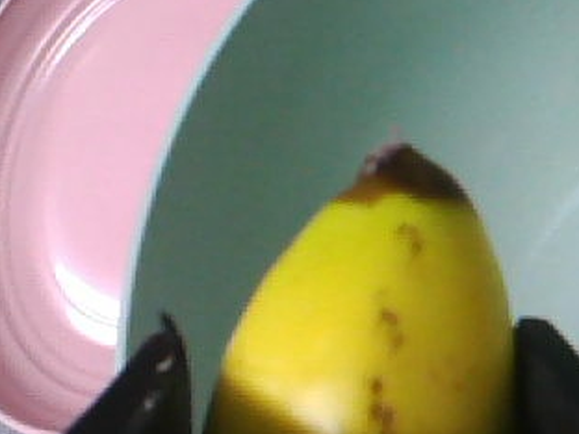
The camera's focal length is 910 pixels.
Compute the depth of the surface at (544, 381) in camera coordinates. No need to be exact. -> 10 centimetres
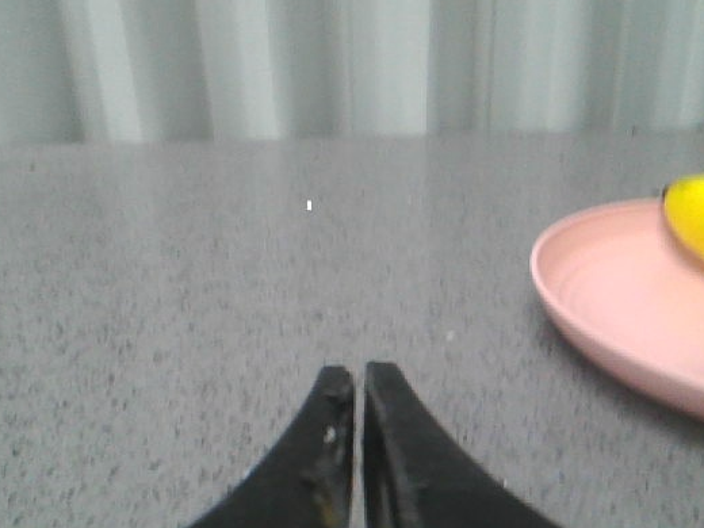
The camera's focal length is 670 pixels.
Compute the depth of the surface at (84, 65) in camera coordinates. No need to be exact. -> 67 centimetres
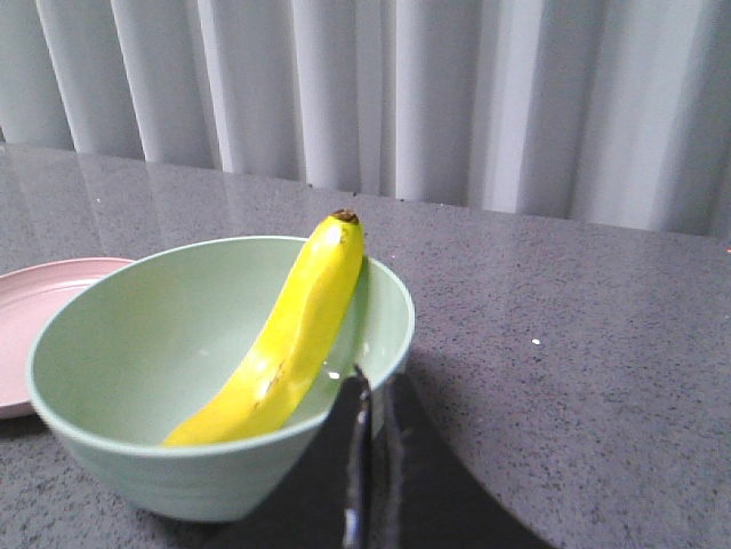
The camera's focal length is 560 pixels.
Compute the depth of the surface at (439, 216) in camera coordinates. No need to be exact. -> 66 centimetres
